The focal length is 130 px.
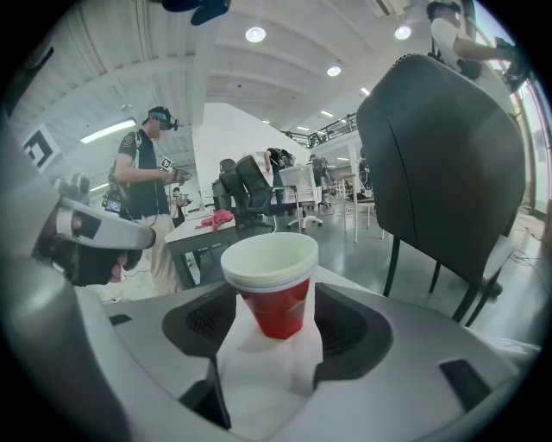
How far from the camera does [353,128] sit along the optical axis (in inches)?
173.13

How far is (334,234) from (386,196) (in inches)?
49.74

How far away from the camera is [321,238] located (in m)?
1.453

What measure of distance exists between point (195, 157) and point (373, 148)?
3.081m

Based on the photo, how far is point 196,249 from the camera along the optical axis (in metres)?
0.649

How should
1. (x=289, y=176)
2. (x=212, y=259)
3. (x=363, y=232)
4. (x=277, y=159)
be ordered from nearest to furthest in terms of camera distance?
(x=212, y=259), (x=363, y=232), (x=289, y=176), (x=277, y=159)

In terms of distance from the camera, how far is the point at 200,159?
2467 millimetres

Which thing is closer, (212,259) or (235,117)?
(212,259)

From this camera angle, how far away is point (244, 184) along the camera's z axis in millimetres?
1550

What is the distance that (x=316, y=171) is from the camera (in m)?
3.097

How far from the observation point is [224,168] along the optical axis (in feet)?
5.165

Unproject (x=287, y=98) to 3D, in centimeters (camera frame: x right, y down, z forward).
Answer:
(57.4, -588.3, 500.9)

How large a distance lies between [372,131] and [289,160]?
9.094 feet

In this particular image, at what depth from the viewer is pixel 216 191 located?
2.416m

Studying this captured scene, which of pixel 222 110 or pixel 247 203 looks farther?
pixel 222 110

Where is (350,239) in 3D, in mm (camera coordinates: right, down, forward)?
(796, 219, 1268)

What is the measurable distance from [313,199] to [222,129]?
10.152ft
